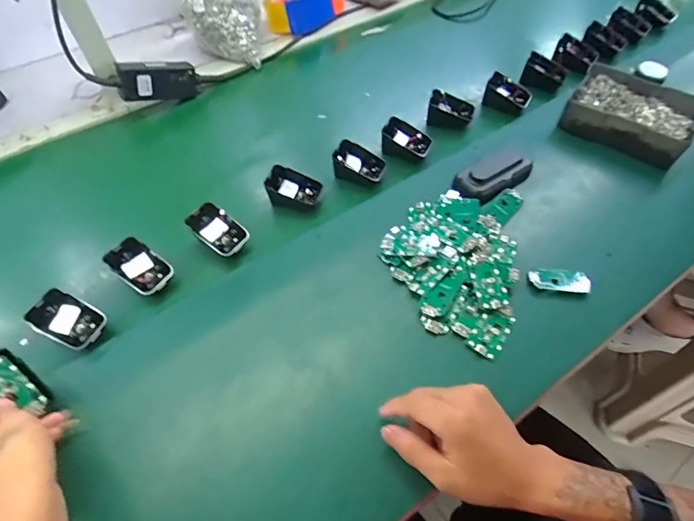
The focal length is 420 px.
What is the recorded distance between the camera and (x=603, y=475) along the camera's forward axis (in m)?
0.341

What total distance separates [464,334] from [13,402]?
414 mm

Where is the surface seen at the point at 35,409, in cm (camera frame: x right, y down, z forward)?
(-27.8, 13.3, 37.4)

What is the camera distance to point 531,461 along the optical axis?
1.079 ft

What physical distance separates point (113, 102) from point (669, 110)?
0.846m

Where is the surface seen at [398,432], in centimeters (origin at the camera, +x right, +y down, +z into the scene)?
(4.3, 14.4, 35.0)

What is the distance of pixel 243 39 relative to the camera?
738 millimetres

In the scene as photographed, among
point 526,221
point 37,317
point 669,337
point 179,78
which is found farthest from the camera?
point 669,337

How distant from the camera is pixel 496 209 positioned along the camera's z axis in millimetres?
522

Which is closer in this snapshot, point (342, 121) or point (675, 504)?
point (675, 504)

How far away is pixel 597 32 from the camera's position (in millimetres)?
745

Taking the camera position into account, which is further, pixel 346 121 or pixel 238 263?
pixel 346 121

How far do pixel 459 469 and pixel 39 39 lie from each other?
93.7 cm

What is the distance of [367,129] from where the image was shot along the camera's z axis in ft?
3.450

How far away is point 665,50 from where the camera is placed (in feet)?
2.460

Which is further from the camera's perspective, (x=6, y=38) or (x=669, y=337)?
(x=669, y=337)

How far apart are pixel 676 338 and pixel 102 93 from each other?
1263 millimetres

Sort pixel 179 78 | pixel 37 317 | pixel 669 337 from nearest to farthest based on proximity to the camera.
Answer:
pixel 37 317
pixel 179 78
pixel 669 337

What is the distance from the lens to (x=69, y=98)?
0.709 m

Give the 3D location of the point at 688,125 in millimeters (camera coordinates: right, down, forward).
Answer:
(468, -184, 575)

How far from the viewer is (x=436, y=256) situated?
1.520ft

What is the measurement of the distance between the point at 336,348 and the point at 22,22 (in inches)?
30.71

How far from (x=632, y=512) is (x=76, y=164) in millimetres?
952
